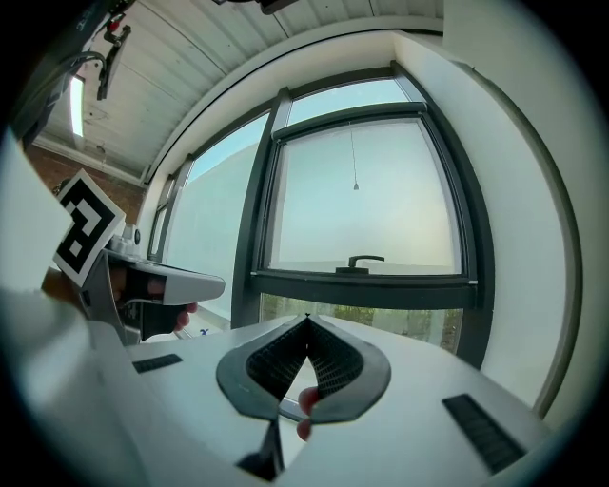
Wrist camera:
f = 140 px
From the viewpoint of this photo, the bead at (356, 186) is 55.9 centimeters away.
Of the pair point (429, 209) and point (378, 177), the one farther out is point (378, 177).
Comparing point (350, 186) and point (185, 200), the more distant object is point (185, 200).
Seen from the camera, of point (178, 188) and point (267, 225) the further one is point (178, 188).
